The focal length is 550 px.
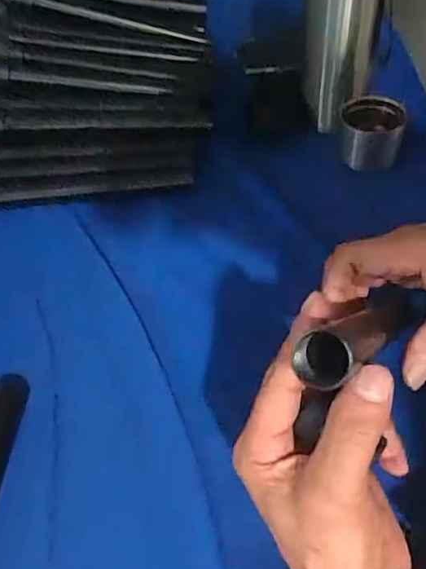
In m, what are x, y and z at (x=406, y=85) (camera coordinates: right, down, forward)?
(0.212, -0.218, 0.601)

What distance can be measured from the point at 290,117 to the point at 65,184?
249 mm

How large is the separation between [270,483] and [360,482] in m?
0.045

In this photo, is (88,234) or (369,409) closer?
(369,409)

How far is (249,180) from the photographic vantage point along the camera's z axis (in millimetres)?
547

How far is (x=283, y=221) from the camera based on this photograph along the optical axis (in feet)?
1.704

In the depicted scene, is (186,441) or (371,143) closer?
(186,441)

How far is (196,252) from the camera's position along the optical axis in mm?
481

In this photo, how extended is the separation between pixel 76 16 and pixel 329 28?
0.316 m

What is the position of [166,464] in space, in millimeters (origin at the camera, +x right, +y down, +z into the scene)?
(-31, 121, 366)

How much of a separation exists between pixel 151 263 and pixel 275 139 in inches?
8.56

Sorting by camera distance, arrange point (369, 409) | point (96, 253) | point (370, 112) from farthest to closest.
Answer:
point (370, 112), point (96, 253), point (369, 409)

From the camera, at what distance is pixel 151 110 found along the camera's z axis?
0.584 metres

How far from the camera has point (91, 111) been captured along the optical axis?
0.584 metres

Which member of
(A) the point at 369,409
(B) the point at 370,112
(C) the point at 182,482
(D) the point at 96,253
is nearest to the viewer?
(A) the point at 369,409

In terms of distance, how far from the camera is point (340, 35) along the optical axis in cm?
53.5

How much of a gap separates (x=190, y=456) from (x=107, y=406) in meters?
0.070

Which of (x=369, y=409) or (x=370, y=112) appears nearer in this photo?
(x=369, y=409)

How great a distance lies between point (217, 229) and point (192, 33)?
32.2cm

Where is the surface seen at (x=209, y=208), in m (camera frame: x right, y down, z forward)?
(-0.003, -0.071, 0.516)

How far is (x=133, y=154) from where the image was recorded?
567 mm

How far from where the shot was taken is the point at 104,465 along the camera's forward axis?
363 millimetres

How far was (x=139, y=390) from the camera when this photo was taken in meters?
0.400
